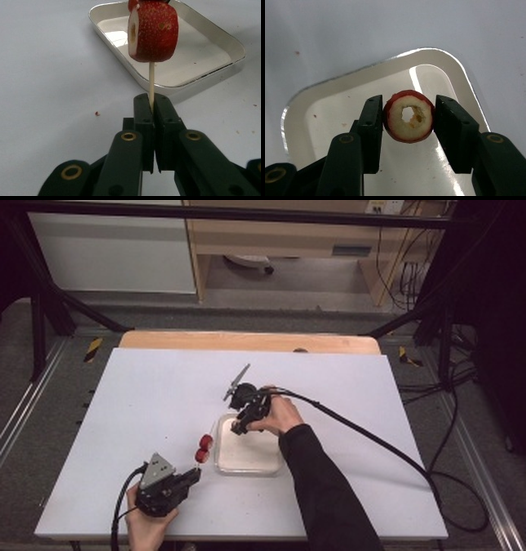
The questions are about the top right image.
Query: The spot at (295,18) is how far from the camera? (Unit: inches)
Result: Around 6.7 inches
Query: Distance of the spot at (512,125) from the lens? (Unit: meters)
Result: Around 0.147 meters
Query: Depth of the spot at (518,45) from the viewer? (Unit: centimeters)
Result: Around 15.6 centimeters
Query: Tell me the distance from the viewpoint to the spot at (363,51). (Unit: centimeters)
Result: Around 16.2 centimeters
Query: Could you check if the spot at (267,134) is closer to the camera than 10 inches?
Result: Yep
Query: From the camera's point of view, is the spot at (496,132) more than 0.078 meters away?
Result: Yep
